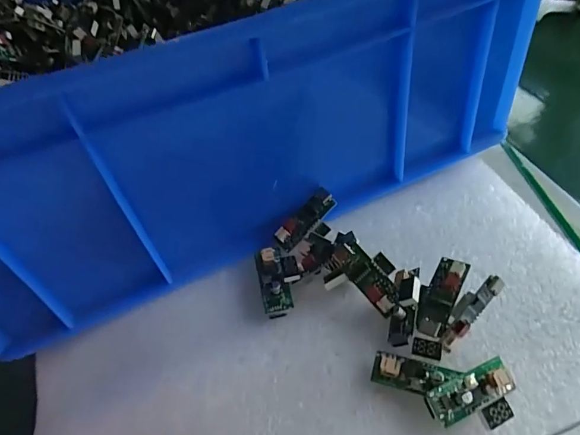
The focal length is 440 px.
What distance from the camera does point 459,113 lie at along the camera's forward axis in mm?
254

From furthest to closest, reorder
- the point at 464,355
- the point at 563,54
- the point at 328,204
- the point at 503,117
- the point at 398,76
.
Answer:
the point at 563,54 → the point at 503,117 → the point at 328,204 → the point at 398,76 → the point at 464,355

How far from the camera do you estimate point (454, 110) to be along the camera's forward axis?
0.251 m

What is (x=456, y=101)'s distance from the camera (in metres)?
0.247

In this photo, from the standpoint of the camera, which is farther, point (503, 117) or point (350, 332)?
point (503, 117)

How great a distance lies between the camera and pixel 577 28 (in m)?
0.473

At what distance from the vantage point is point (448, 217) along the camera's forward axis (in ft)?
0.805

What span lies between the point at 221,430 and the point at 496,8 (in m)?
0.230

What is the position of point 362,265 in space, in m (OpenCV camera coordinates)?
(0.035, 0.023, 0.208)

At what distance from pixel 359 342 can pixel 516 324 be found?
7.2cm

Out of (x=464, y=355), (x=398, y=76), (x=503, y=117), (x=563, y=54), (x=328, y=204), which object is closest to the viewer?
(x=464, y=355)

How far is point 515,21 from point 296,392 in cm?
21.6

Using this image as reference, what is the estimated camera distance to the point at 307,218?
0.777 feet

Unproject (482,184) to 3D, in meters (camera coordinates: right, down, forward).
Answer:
(0.117, -0.020, 0.257)

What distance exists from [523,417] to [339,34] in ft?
0.557

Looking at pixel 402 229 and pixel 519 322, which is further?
pixel 402 229

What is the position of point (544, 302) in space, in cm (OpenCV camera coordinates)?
(12.0, 4.0, 19.8)

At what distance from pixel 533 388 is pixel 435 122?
15.1cm

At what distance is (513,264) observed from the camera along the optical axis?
0.704 ft

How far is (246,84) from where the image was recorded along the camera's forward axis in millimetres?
177

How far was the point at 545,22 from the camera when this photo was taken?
21.23 inches

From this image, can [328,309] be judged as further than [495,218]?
No

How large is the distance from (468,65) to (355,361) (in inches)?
6.50
